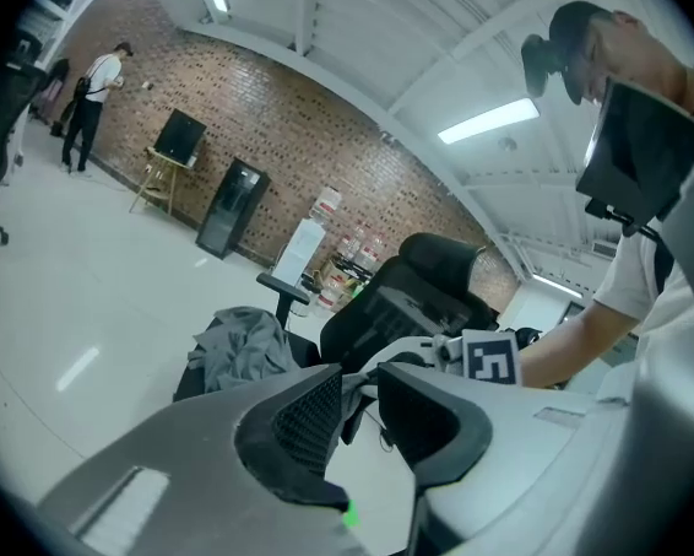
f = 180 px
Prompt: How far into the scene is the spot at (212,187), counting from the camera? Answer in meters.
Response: Close to 1.879 m.

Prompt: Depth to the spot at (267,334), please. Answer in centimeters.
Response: Looks like 60.0 cm.

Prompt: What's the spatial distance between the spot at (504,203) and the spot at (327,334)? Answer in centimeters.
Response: 343.0 cm or so.

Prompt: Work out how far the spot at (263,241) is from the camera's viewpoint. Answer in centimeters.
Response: Roughly 225.7 cm from the viewpoint.

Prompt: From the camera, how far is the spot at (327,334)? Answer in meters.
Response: Estimated at 0.827 m.

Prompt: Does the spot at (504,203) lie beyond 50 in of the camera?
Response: yes

